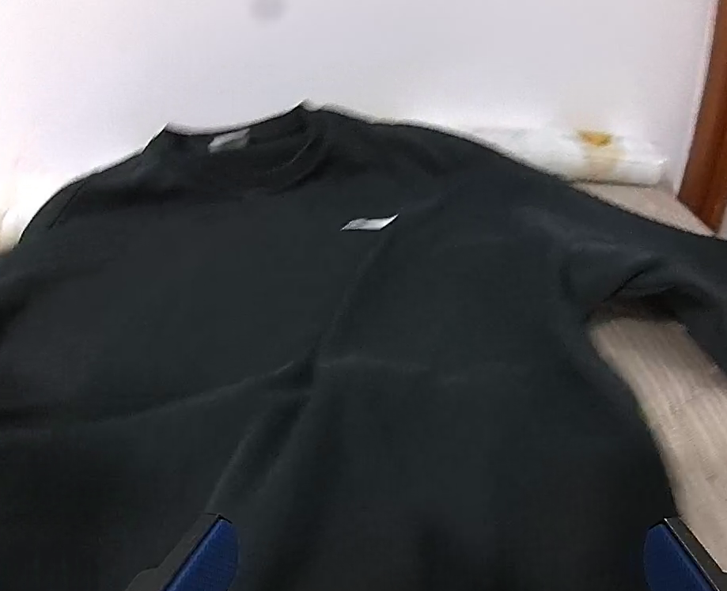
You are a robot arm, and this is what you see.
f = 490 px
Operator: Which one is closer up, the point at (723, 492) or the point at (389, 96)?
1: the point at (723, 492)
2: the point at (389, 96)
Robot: 1
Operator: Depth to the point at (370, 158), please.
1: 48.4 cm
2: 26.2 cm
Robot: 1
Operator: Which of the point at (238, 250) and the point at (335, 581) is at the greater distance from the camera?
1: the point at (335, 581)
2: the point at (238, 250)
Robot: 2
